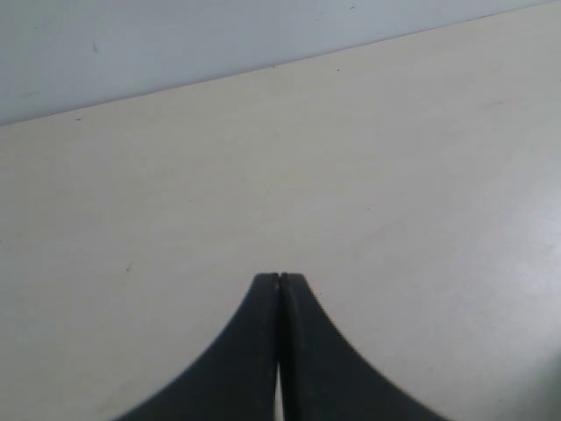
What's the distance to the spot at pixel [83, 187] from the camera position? 11.6 inches
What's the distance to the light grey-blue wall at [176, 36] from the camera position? 14.9 inches
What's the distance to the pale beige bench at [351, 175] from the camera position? 12.6 inches
